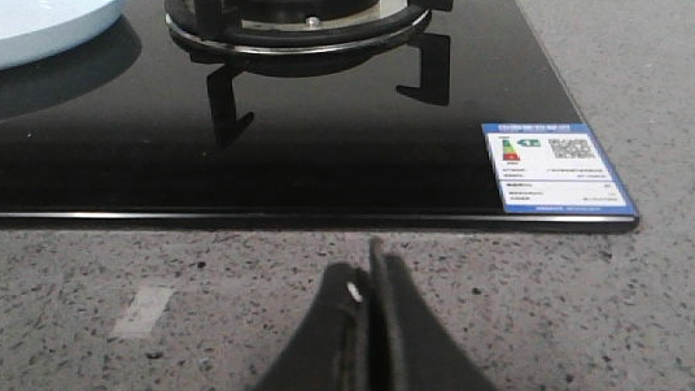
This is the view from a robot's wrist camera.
Query: Work out how far the plate at pixel [14, 12] is from the camera's viewpoint. Measure in cm. Tell me briefly.
Result: Close to 42.2 cm.
Query: How far laterally do the gripper fingers have to travel to be aligned with the plate at pixel [14, 12]? Measure in cm. Answer in a sentence.
Result: My estimate is 22.8 cm left.
Query: On which side, left or right, of the fingers is the blue-and-white label at pixel [554, 169]? Tell me briefly.
Result: Right, that's it.
